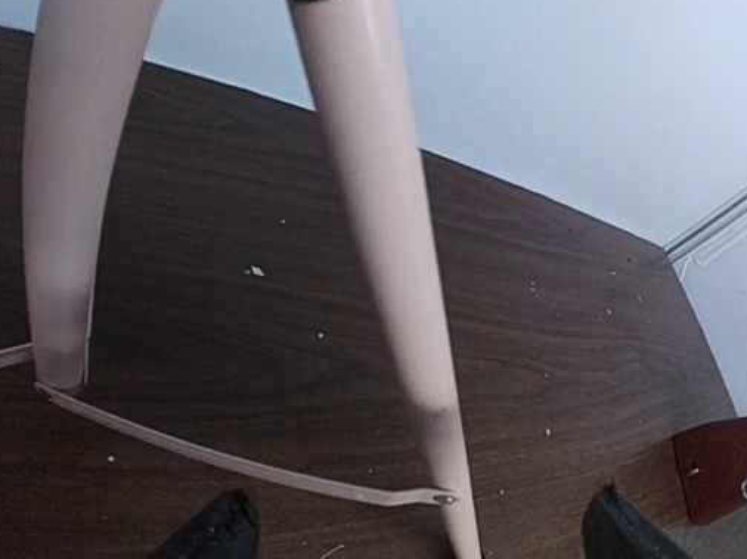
How far left or right of the fingertips is the leg at pixel (349, 31)? Answer in cm. Tell me briefly.
From here, 0.9 cm to the left.

by how far is the leg at pixel (349, 31) above or below the gripper axis in the wrist cam image
Answer in cm. Tell me briefly.
That's 8.9 cm up, gripper frame.

